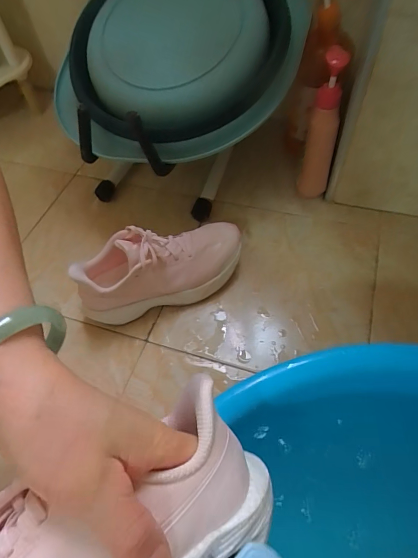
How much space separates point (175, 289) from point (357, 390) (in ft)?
0.918

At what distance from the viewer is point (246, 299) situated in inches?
21.14

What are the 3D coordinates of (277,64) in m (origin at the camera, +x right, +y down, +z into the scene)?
(0.096, -0.300, 0.489)

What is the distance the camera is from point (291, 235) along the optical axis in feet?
1.952

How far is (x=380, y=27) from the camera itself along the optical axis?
423 mm

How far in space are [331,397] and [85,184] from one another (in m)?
0.618

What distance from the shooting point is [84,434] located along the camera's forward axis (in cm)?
16.0

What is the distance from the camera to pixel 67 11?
708mm

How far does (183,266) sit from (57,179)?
42.1 centimetres

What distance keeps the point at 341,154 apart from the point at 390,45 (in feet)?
0.529

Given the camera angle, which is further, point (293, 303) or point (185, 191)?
point (185, 191)

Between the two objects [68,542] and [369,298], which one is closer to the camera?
[68,542]

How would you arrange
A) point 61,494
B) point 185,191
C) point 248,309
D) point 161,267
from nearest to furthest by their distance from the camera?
1. point 61,494
2. point 161,267
3. point 248,309
4. point 185,191

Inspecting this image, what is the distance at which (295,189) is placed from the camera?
0.631 m

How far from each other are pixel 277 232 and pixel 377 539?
425mm

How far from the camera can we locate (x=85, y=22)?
0.523 m

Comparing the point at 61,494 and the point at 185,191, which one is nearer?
the point at 61,494

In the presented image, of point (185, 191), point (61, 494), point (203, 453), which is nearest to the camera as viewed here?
point (61, 494)

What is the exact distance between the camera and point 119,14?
1.754 ft

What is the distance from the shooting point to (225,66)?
19.33 inches

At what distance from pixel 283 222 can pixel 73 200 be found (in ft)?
1.373

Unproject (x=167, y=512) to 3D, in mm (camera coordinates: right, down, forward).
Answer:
(-21, 118, 177)

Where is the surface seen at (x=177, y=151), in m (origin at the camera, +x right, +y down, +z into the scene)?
(-0.046, -0.188, 0.515)
